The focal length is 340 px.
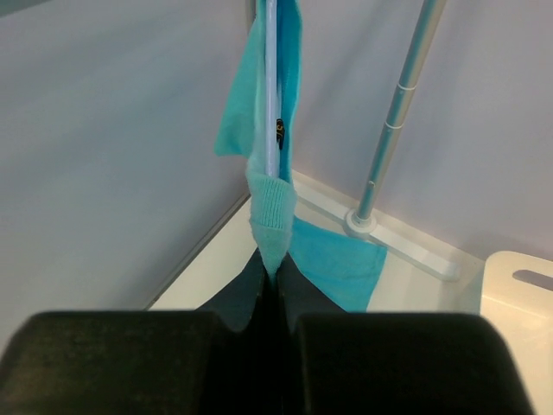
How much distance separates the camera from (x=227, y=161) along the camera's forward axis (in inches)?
24.59

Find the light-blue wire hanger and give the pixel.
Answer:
[271,86]

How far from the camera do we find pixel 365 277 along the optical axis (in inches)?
22.77

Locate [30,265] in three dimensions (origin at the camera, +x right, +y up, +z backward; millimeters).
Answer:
(-276, -62, -372)

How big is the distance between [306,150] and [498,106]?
1.090ft

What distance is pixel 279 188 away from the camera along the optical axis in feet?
0.376

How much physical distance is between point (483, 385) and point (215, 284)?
571 mm

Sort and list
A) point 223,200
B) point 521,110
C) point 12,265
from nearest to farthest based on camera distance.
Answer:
point 12,265 < point 521,110 < point 223,200

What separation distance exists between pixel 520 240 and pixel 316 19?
453 millimetres

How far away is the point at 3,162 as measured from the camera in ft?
0.987

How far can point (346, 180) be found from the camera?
0.654 metres

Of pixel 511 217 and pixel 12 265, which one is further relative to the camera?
pixel 511 217

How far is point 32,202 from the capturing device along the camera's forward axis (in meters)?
0.342

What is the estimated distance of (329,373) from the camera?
1.19 inches

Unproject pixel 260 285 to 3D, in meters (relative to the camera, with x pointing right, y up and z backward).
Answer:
(-0.005, -0.022, -0.097)

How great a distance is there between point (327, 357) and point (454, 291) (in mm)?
620

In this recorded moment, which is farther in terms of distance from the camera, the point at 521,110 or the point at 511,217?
the point at 511,217

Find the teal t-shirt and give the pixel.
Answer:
[259,104]

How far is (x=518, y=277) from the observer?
51.0 centimetres
